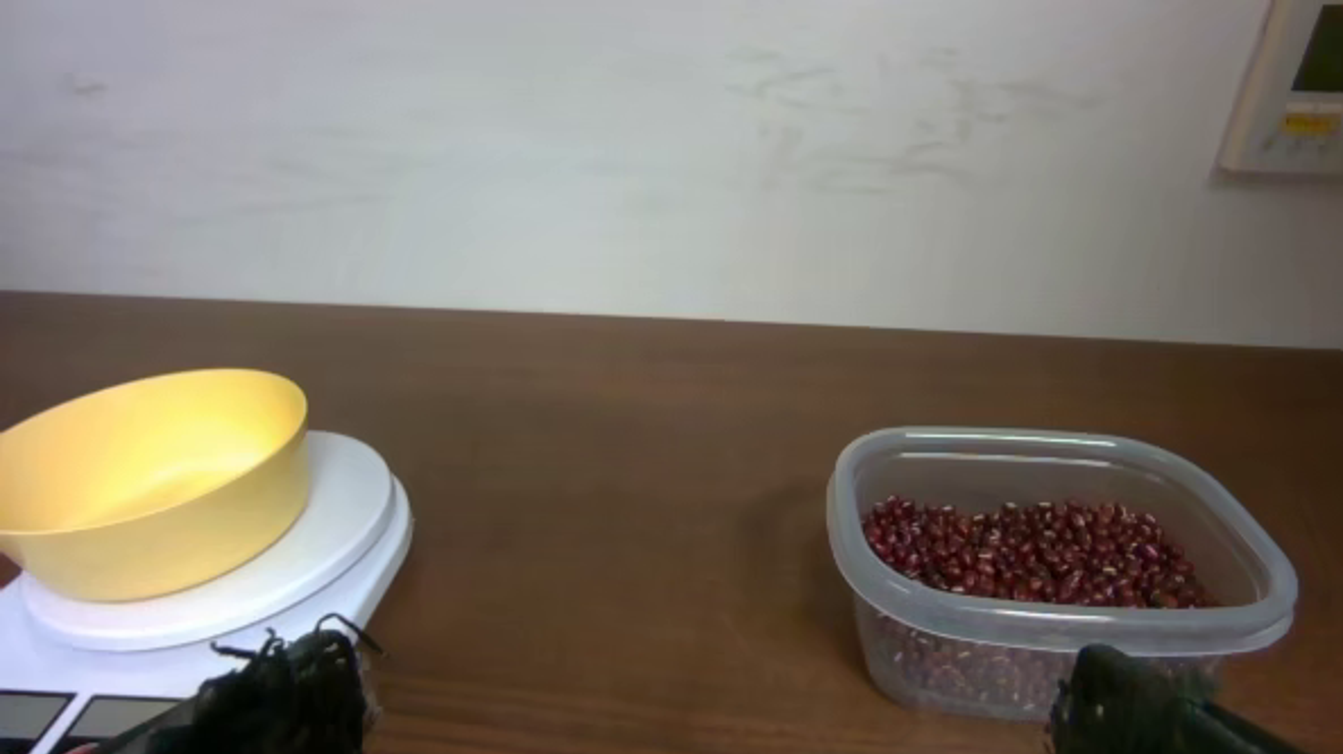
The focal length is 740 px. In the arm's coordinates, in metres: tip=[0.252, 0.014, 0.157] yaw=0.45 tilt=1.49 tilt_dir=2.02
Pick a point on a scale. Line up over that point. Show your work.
Scale: at (103, 660)
Where the gripper would land: below the image
Error right in the image ≈ -0.230 m
Error up in the image ≈ 0.124 m
Image right, in the arm's axes = (cos(yaw), sin(yaw)) = (cos(0.45), sin(0.45)) = (0.900, 0.435)
Image up, in the arm's axes = (-sin(yaw), cos(yaw)) = (-0.435, 0.900)
Move = error right · image right + error up · image up = -0.230 · (0.900, 0.435) + 0.124 · (-0.435, 0.900) = (-0.261, 0.012) m
Goal = tip + move = (0.252, 0.014) + (-0.261, 0.012) = (-0.009, 0.026) m
Distance to move = √((-0.261)² + 0.012²) = 0.261 m
Lined up already (within 0.02 m)? 0.261 ≥ 0.02, so no
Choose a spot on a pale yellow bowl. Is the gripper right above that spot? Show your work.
Pale yellow bowl: at (152, 472)
Where the gripper would land: below the image
Error right in the image ≈ -0.263 m
Error up in the image ≈ 0.214 m
Image right, in the arm's axes = (cos(yaw), sin(yaw)) = (cos(0.45), sin(0.45)) = (0.900, 0.435)
Image up, in the arm's axes = (-sin(yaw), cos(yaw)) = (-0.435, 0.900)
Move = error right · image right + error up · image up = -0.263 · (0.900, 0.435) + 0.214 · (-0.435, 0.900) = (-0.330, 0.078) m
Goal = tip + move = (0.252, 0.014) + (-0.330, 0.078) = (-0.078, 0.092) m
Distance to move = √((-0.330)² + 0.078²) = 0.339 m
Lined up (within 0.02 m)? 0.339 ≥ 0.02, so no
